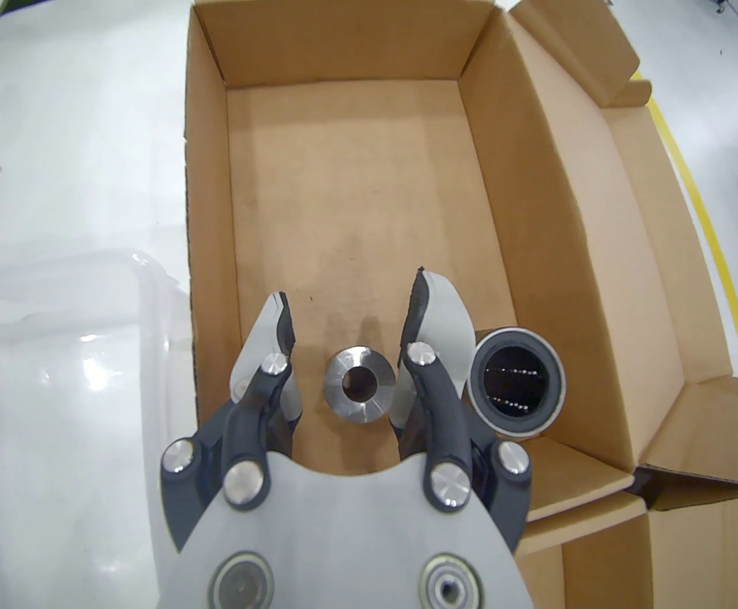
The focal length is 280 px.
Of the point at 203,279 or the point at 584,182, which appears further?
the point at 584,182

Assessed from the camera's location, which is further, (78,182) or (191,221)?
(78,182)

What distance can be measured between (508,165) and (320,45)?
167 millimetres

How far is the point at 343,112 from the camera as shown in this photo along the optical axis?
225 millimetres

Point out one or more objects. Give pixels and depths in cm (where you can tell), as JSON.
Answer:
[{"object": "filter", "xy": [515, 386], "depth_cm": 13.7}, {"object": "ring", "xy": [359, 386]}]

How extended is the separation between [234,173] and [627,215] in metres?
0.334

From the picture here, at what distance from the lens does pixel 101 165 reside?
0.205 meters

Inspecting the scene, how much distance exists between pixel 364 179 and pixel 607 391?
212 millimetres

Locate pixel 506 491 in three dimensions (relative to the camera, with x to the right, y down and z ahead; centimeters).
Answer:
(3.4, 4.6, 6.1)

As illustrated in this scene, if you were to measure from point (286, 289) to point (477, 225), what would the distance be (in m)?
0.158

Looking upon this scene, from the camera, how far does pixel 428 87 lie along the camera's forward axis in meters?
0.237

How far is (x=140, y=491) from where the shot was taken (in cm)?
16.9

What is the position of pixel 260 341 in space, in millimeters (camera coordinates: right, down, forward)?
(-36, 17, 100)

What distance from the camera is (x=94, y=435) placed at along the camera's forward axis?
172 mm

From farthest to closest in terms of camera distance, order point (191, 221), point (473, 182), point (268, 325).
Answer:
point (473, 182) → point (191, 221) → point (268, 325)

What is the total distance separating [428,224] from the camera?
216 millimetres

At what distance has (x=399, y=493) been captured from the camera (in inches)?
2.21

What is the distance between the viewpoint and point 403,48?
0.209 m
